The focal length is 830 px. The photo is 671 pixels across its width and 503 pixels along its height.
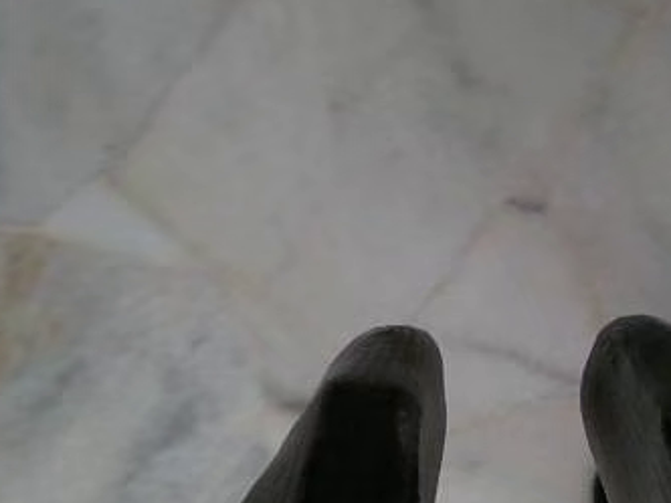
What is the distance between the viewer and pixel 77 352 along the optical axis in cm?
81.1

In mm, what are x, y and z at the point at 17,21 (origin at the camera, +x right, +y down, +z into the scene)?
(-328, -240, 925)

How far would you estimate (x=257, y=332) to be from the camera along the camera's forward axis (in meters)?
0.742

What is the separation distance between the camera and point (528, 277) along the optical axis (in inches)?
26.00

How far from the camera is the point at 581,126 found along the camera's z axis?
670 millimetres

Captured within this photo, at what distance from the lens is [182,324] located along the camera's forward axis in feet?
2.540

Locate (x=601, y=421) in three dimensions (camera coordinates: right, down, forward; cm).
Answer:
(3.1, 2.0, 9.0)

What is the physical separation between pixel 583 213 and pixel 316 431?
2.036 ft

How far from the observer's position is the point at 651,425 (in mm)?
70

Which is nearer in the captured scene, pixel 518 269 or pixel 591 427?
pixel 591 427

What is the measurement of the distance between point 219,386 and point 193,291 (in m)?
0.094

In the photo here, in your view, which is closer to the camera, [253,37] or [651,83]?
[651,83]

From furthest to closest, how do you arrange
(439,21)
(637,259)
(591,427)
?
1. (439,21)
2. (637,259)
3. (591,427)

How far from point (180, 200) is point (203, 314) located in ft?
0.393

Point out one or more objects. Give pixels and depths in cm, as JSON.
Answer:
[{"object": "pale marble floor", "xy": [110, 116], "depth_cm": 87.7}]

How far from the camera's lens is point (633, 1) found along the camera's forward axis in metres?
0.678

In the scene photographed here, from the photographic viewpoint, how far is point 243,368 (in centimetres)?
73.9
